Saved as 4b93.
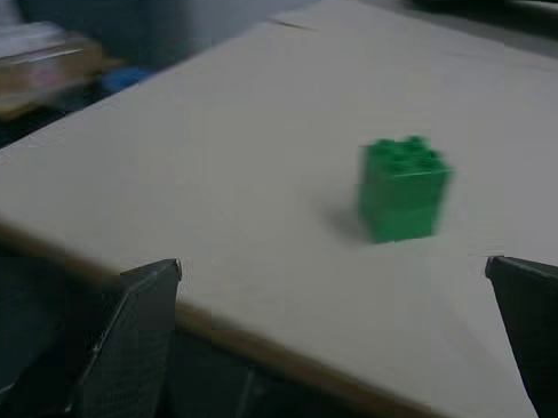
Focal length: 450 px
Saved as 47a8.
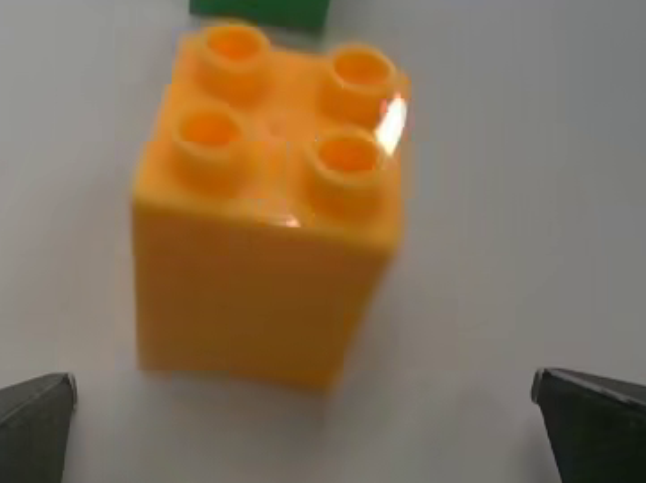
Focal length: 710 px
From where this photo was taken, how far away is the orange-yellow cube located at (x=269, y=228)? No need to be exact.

Approximately 8 cm.

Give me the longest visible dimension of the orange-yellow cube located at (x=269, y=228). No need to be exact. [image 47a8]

Approximately 5 cm.

